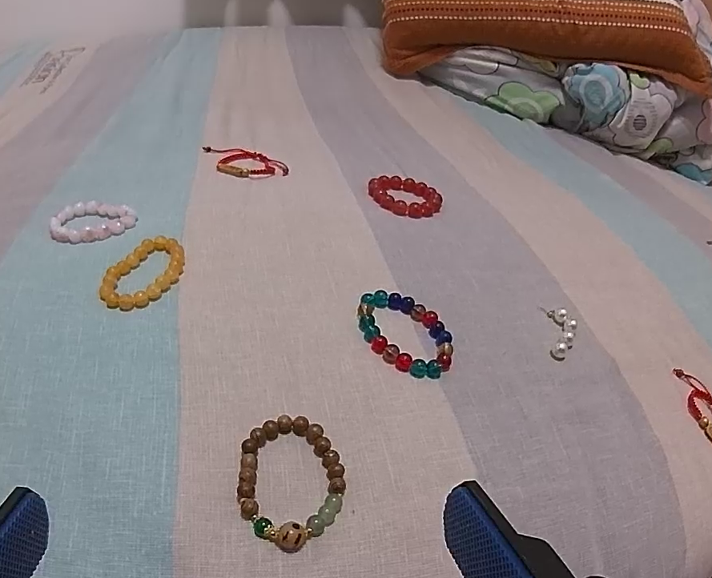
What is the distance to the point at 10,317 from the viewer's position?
0.870ft

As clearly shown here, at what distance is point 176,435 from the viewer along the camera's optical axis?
22.2 centimetres

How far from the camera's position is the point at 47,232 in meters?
0.350

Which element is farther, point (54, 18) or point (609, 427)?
point (54, 18)

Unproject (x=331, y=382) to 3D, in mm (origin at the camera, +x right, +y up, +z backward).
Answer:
(-13, -51, -268)

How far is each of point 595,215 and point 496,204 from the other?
142 mm

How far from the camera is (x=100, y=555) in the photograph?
16.6 centimetres

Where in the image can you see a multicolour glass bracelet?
[405,334]

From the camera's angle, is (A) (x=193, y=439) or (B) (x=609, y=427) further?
(B) (x=609, y=427)

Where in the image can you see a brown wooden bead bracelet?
(291,482)

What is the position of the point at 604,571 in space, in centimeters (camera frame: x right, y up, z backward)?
(13.6, -13.3, -19.8)

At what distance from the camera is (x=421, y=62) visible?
0.905 meters

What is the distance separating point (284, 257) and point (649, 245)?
419 mm

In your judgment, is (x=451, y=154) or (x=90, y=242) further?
(x=451, y=154)

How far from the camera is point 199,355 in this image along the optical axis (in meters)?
0.267

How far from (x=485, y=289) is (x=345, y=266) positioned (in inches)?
4.21

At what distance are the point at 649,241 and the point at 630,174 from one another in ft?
0.936

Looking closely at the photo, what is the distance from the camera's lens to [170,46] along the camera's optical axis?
3.182ft

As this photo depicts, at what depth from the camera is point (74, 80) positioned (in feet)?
2.606
